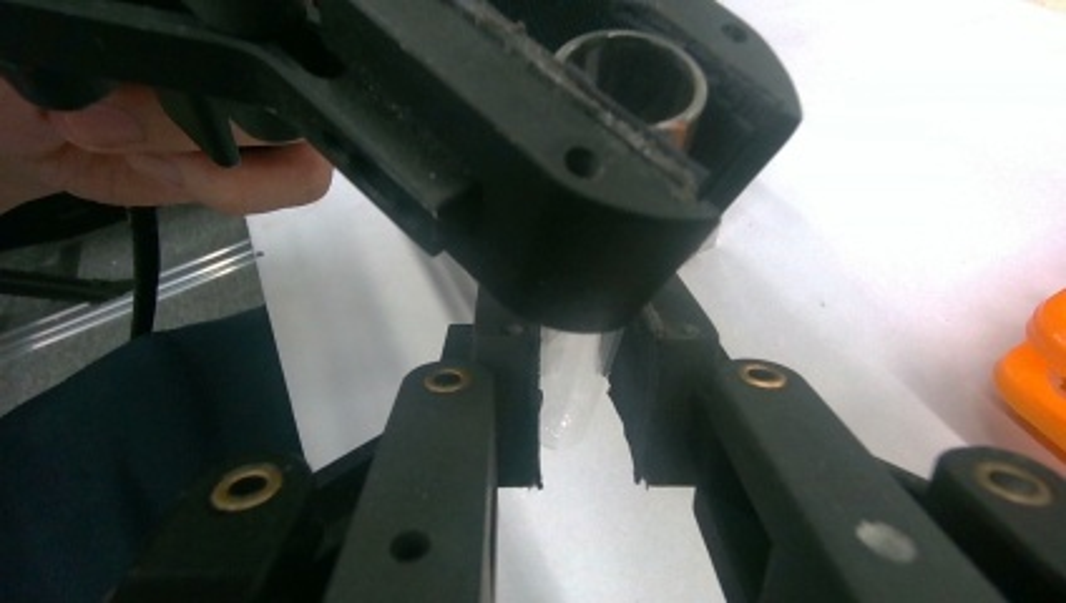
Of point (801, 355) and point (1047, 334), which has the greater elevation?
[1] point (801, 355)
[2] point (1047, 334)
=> 2
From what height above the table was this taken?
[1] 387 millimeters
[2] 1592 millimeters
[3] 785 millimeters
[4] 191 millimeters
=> 4
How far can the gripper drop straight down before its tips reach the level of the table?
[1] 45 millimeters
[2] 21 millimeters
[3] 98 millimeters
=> 3
